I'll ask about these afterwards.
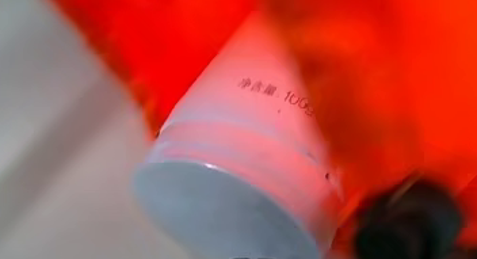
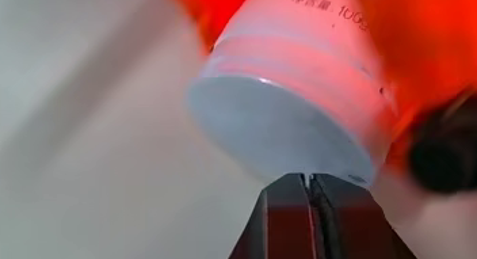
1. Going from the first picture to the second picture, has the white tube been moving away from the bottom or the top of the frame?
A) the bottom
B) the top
A) the bottom
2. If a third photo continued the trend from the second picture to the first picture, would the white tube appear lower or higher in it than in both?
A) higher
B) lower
B) lower
